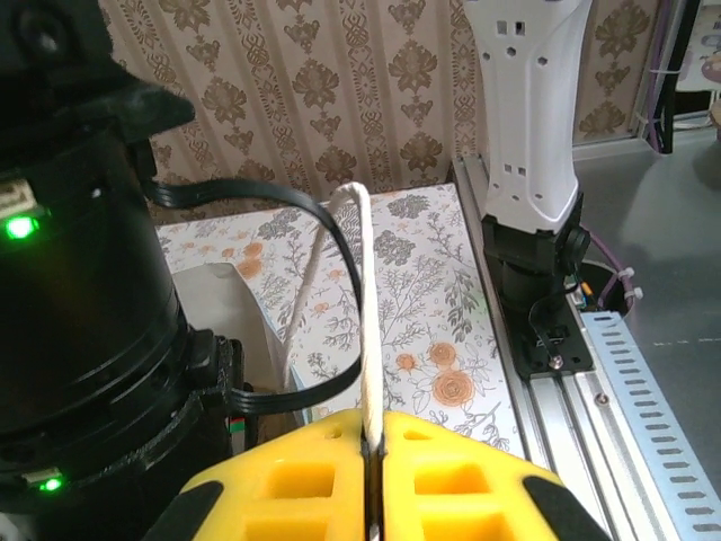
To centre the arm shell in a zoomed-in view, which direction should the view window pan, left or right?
right

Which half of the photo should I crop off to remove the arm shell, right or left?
right

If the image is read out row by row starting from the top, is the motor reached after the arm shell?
yes

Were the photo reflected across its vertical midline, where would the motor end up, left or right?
right

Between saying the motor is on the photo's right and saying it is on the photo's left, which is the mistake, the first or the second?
the first

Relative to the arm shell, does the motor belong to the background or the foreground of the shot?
the foreground

